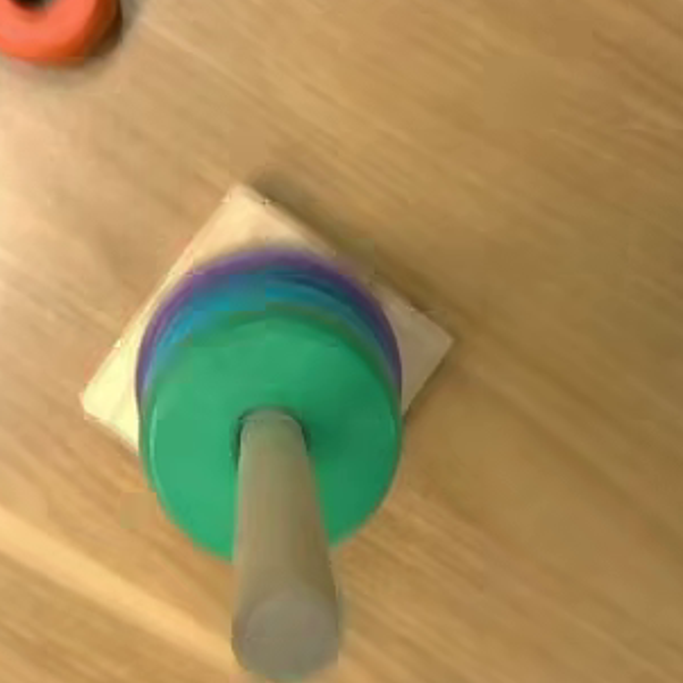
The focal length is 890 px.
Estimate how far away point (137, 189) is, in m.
0.284
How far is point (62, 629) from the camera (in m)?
0.288
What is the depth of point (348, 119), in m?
0.289
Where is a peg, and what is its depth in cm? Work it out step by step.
Position in the image: (277, 511)
Opposite edges: (234, 545), (327, 545)
Span in pixels = 327 − 234 = 93 px
Real span ≈ 1.3 cm
Depth = focal length × real span / span in pixels = 890 × 1.3 / 93 = 12.4 cm
